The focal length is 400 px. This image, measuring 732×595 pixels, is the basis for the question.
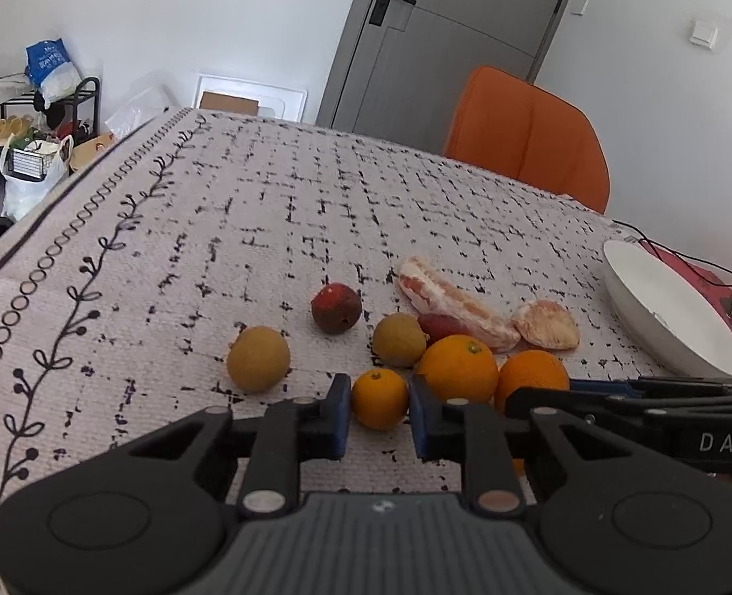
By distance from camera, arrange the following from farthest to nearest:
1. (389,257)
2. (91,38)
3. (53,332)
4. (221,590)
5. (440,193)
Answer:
(91,38)
(440,193)
(389,257)
(53,332)
(221,590)

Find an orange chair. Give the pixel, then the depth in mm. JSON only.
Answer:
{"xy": [529, 137], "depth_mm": 815}

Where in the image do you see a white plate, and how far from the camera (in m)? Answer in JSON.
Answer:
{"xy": [667, 307], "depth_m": 0.364}

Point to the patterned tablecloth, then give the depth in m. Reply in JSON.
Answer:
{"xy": [278, 210], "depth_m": 0.277}

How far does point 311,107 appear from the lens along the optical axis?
156.1 cm

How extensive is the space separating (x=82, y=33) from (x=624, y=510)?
203.0cm

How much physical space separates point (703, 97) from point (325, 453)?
132.4 centimetres

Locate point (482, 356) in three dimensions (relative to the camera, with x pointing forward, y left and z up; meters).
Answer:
(0.175, -0.052, -0.027)

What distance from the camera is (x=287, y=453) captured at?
7.6cm

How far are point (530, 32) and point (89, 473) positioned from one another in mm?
1988

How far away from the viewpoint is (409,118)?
1633 mm

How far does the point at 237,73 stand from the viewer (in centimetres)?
140.9

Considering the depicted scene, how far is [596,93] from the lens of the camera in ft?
3.885

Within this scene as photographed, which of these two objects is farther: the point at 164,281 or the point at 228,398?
the point at 164,281

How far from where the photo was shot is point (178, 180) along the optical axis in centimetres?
27.9

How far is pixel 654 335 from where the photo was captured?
0.866 ft

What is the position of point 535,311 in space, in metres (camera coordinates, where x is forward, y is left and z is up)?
(0.236, -0.106, -0.009)

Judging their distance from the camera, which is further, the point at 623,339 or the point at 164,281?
the point at 623,339

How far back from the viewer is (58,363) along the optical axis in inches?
5.33

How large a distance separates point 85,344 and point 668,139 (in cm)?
137.3
